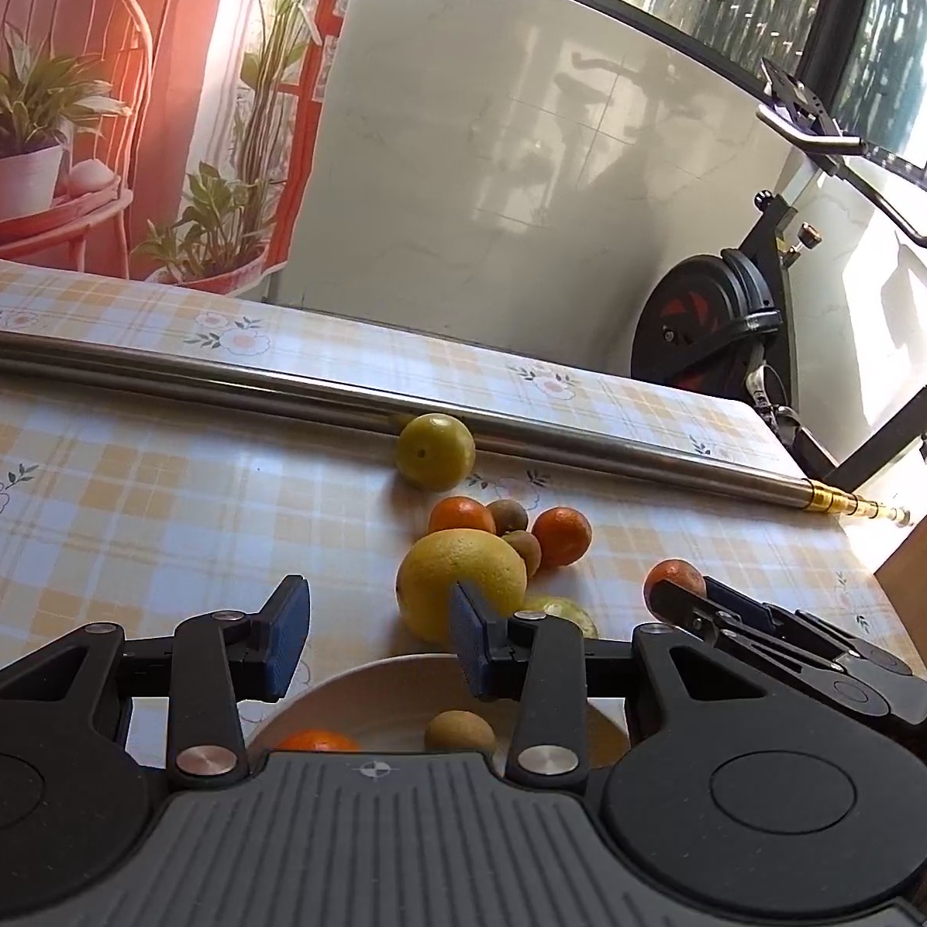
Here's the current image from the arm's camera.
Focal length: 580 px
Relative to the camera, the long metal pole located at (233,379) sits at a depth of 34.9 cm.
The range from the camera to the yellow-green fruit located at (435,450) is 32.8 cm.
Measured from the camera, the closer of the kiwi located at (460,732) and the exercise bike located at (721,325) is the kiwi.
In the real scene, the kiwi located at (460,732) and the yellow-green fruit located at (435,450) are separated by 16.3 cm, point to point.
